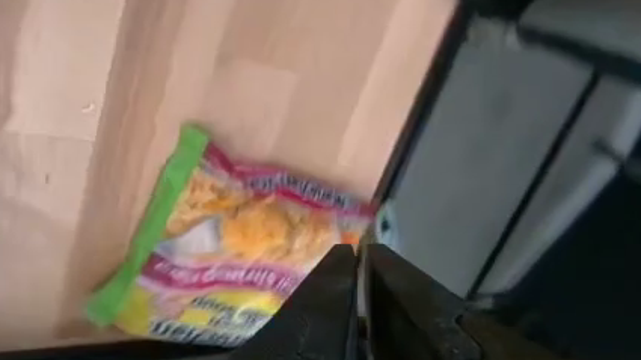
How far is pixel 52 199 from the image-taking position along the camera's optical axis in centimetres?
22.8

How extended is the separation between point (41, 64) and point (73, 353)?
0.533 feet

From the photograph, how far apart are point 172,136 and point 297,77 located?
0.074 metres

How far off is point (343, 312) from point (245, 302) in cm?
22.0

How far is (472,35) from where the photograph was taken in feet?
1.038

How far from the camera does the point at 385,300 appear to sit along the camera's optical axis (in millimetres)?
78

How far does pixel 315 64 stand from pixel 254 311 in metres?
0.146

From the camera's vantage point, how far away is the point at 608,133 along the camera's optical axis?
2.089 meters

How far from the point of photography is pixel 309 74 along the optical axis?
10.59 inches

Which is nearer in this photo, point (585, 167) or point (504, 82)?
point (504, 82)

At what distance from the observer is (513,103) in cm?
165.0

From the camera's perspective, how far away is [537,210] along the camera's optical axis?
207.9 cm

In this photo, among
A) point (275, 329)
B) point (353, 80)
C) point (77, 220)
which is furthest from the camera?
point (353, 80)

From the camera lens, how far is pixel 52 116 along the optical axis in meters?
0.211

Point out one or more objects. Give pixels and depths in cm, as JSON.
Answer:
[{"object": "pink-green packet", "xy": [222, 256], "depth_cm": 25.9}]

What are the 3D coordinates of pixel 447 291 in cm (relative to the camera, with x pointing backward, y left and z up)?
(-7.8, -2.0, -1.8)

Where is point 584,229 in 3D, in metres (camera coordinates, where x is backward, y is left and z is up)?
(-2.511, -1.356, -0.256)

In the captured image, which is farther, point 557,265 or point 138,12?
point 557,265
